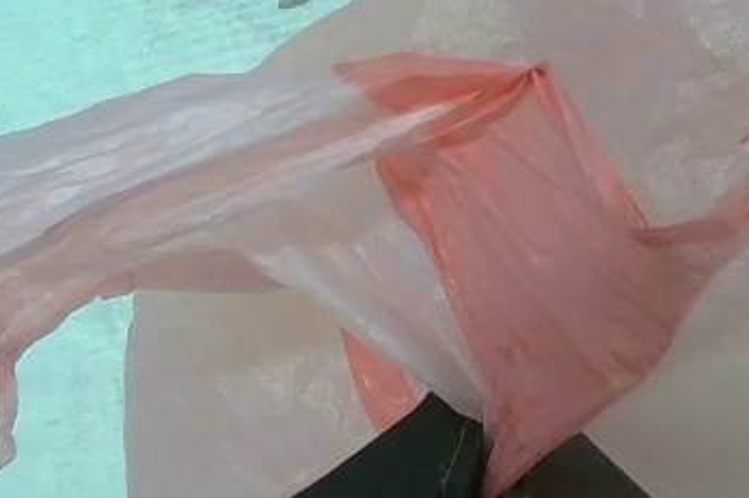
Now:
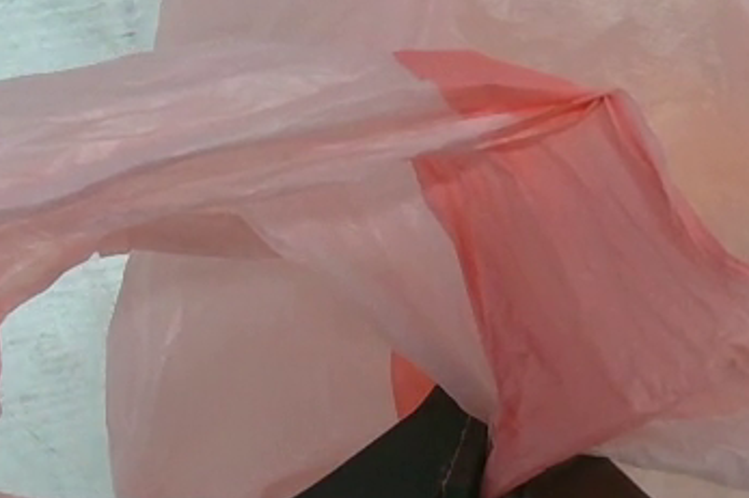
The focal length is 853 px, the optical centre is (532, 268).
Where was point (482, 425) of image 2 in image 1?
on the gripper
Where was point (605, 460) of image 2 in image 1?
on the gripper
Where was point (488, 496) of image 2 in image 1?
on the gripper
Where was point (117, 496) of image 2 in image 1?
out of view
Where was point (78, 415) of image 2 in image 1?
out of view
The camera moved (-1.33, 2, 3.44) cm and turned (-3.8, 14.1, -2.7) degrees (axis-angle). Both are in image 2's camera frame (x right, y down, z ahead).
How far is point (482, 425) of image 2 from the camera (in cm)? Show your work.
Match in image 1: it moves with the camera, so can't triangulate
Estimated depth ≈ 10.5 cm
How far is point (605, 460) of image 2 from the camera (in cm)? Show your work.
Match in image 1: it moves with the camera, so can't triangulate
Estimated depth ≈ 9.3 cm
